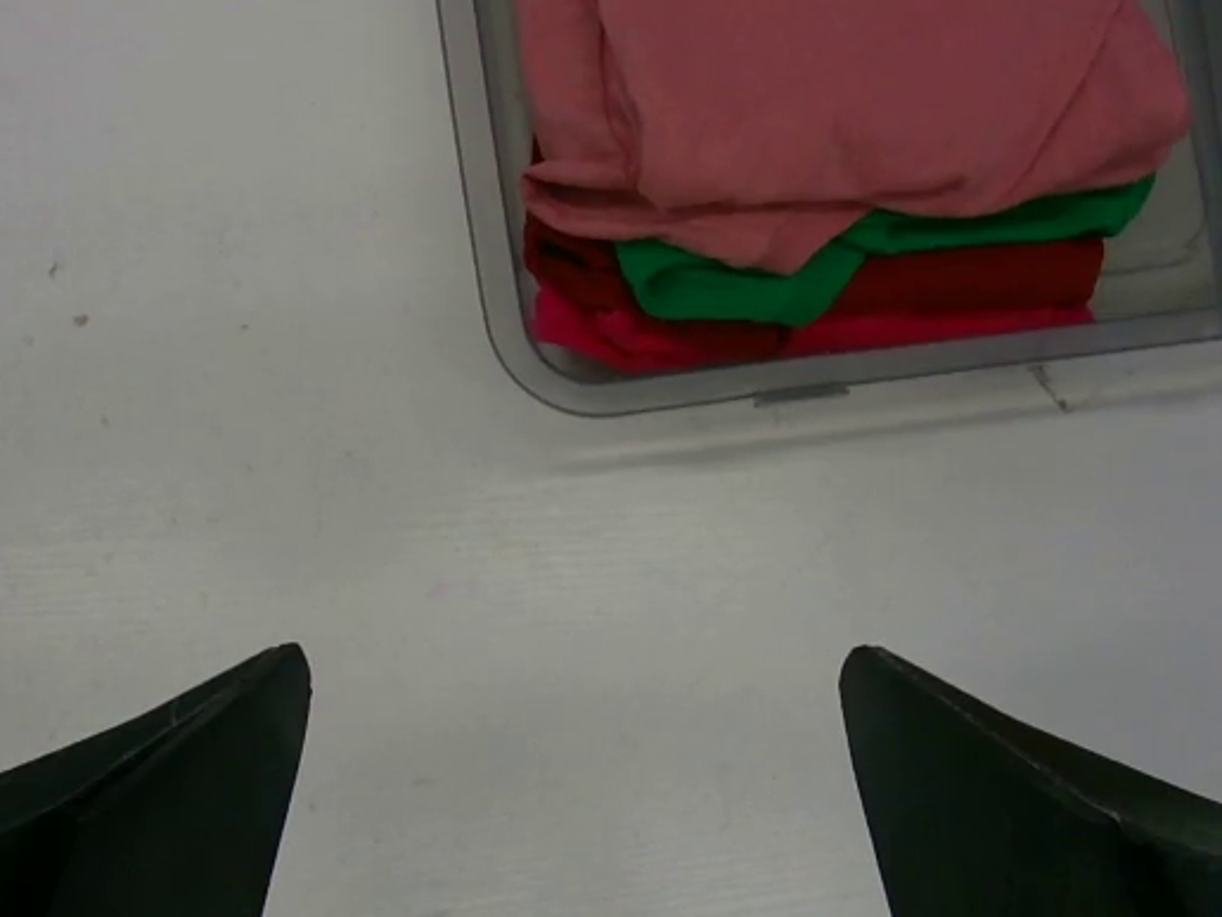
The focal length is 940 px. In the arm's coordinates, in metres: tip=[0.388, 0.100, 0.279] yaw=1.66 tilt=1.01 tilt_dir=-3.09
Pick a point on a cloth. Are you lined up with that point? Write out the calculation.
Cloth: at (730, 117)
Going straight down, the gripper lands at: (551, 678)
Offset right in the picture ~ 0.061 m
Offset up in the picture ~ 0.195 m
Picture right, in the arm's axes = (cos(yaw), sin(yaw)) = (cos(1.66), sin(1.66)) = (-0.089, 0.996)
Picture up, in the arm's axes = (-sin(yaw), cos(yaw)) = (-0.996, -0.089)
Move = offset right * picture right + offset up * picture up = 0.061 * (-0.089, 0.996) + 0.195 * (-0.996, -0.089) = (-0.200, 0.043) m
New position = tip + move = (0.388, 0.100) + (-0.200, 0.043) = (0.188, 0.143) m
Distance to move = sqrt((-0.200)**2 + 0.043**2) = 0.205 m
Lined up (within 0.02 m)? 0.205 >= 0.02, so no
